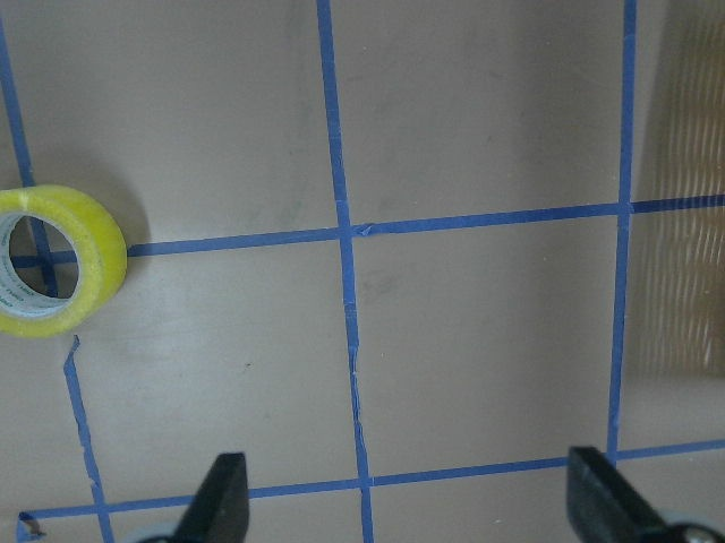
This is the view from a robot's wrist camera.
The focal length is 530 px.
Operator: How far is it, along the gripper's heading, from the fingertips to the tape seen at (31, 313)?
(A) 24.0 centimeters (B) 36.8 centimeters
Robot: A
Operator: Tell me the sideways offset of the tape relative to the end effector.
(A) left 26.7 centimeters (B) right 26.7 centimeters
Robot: A
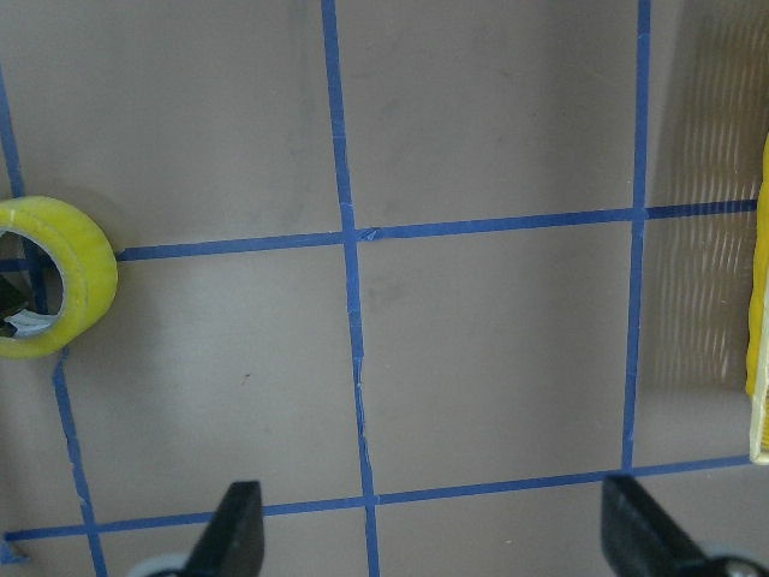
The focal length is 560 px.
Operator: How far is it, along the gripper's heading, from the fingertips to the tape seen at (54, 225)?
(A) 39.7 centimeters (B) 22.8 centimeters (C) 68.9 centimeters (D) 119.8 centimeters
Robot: B
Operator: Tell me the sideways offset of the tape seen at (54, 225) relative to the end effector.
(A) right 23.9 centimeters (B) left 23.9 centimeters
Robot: B
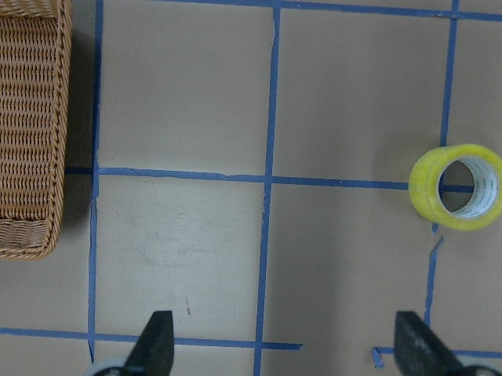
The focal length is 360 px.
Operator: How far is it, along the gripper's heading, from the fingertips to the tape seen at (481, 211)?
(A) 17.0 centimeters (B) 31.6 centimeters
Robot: B
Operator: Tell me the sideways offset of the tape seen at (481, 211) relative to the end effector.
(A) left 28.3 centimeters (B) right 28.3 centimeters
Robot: B
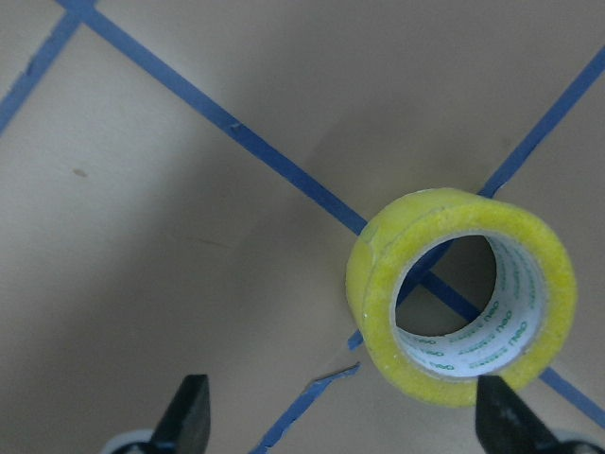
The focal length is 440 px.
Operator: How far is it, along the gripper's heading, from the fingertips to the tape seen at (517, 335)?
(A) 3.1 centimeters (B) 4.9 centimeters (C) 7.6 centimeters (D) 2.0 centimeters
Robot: C
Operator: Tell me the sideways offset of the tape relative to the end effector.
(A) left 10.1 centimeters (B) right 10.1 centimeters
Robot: B
